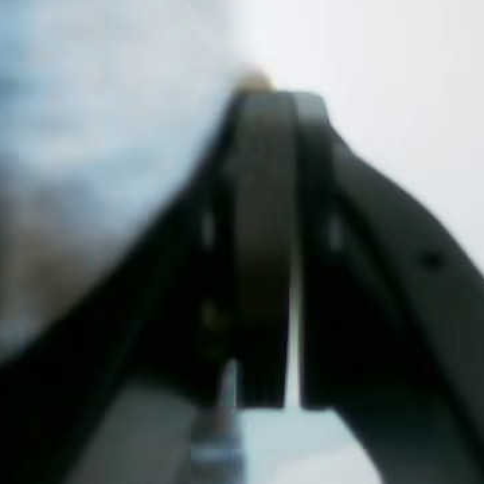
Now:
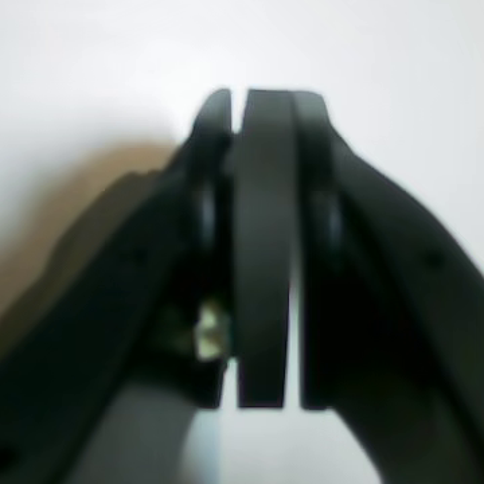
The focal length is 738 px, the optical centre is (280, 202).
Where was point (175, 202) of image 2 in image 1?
on the gripper
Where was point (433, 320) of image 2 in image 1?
on the gripper
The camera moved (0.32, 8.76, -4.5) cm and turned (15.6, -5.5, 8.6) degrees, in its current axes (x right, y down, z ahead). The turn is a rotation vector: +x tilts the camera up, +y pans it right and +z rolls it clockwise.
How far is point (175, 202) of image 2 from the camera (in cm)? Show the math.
In image 1: it moves with the camera, so can't triangulate
Depth ≈ 9.1 cm
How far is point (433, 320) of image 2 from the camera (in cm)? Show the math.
In image 1: it moves with the camera, so can't triangulate
Depth ≈ 7.2 cm
